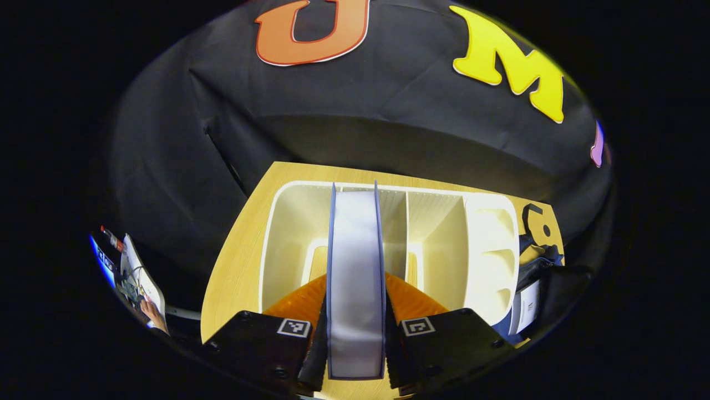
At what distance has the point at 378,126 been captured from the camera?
36.4cm

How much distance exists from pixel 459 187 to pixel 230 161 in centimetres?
79.6

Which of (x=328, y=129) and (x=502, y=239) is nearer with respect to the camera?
(x=502, y=239)

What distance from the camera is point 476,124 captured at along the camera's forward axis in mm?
285

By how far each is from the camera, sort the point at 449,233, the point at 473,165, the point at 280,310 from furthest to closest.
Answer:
the point at 473,165, the point at 449,233, the point at 280,310

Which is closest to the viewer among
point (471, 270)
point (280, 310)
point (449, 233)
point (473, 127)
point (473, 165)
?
point (280, 310)

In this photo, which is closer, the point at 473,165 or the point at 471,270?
the point at 471,270

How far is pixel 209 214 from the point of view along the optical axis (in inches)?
20.22

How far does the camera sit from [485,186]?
430 millimetres

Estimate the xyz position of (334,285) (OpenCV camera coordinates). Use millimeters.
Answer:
(-14, 64, 107)

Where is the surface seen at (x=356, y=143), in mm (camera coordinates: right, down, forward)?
(5, -166, 416)

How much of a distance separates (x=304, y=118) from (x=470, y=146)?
0.411 metres

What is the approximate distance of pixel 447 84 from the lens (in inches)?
9.36

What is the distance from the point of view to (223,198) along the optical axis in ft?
1.837

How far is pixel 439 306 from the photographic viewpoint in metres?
0.077

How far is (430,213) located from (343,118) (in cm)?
29.9

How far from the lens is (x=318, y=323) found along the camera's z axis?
0.069 metres

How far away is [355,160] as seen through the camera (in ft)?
1.526

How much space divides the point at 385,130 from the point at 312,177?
9.41 inches

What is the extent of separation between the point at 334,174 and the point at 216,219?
0.542 meters

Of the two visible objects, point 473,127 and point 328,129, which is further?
point 328,129

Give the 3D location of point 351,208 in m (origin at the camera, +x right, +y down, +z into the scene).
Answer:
(-0.003, 0.006, 0.151)

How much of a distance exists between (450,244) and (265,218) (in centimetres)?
40.1
